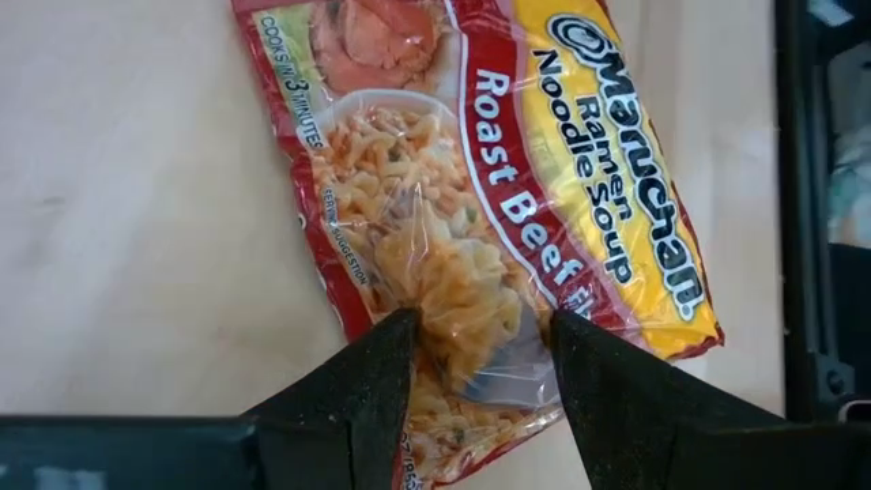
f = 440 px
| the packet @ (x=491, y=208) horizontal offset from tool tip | Right 0.3 cm. |
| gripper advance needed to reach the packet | 0.9 cm. |
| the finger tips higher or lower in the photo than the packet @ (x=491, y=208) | Lower. |
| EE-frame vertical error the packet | Up 2.8 cm. |
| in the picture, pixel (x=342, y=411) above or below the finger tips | Below. |
